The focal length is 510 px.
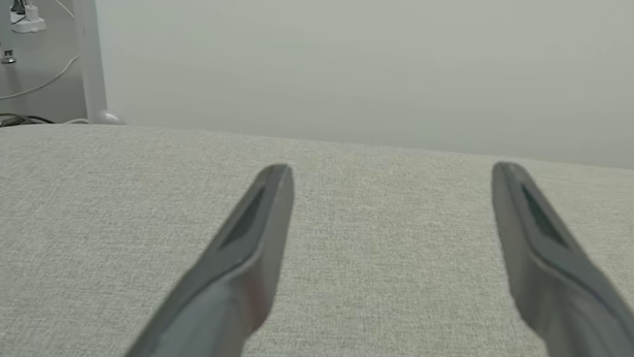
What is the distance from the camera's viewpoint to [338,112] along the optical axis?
2.364 ft

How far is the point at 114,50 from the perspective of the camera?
70.3 centimetres

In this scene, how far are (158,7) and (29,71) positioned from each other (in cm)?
103.5

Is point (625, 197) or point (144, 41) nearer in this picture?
point (625, 197)

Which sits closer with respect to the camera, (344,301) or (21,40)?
(344,301)

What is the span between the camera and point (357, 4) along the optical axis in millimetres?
635

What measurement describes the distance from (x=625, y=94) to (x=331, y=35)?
16.79 inches

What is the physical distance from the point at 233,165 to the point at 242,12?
310 mm

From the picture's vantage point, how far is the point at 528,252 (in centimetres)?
8.0

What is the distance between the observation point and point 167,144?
0.457 m

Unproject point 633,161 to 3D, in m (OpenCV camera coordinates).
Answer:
(0.488, -0.025, 0.727)

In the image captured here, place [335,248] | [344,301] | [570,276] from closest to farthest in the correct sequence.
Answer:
[570,276] < [344,301] < [335,248]

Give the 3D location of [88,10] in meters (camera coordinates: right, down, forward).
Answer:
(-0.298, -0.221, 0.675)

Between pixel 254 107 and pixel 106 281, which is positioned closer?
pixel 106 281

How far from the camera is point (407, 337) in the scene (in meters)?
0.276

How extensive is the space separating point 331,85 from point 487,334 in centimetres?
47.8

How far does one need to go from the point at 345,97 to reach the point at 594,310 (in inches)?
25.69

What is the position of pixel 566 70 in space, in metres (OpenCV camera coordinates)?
(0.346, -0.150, 0.658)

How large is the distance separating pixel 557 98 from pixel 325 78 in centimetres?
33.2

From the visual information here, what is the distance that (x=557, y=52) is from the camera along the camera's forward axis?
64.5 centimetres

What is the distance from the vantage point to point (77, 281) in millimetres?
304

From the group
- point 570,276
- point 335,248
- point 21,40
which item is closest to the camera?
point 570,276

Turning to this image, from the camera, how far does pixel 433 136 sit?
0.730 metres
